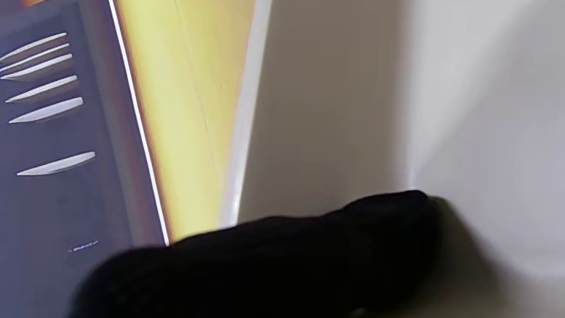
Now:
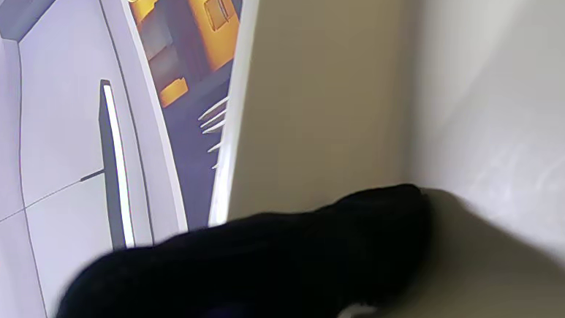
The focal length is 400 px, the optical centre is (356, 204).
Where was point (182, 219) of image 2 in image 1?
out of view
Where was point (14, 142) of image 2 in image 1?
out of view
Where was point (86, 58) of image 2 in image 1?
out of view
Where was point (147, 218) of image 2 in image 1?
out of view
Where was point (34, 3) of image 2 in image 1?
out of view
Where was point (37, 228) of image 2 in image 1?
out of view
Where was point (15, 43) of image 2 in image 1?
out of view
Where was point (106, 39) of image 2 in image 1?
out of view
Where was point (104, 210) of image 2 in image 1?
out of view
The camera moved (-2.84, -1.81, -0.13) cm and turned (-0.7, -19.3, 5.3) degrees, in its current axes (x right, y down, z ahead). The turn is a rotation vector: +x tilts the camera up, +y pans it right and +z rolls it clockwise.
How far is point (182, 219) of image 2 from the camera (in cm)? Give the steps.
Match in image 1: out of view, so can't triangulate
Depth ≈ 52.9 cm
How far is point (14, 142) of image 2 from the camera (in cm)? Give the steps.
Match in image 1: out of view, so can't triangulate
Depth ≈ 69.5 cm
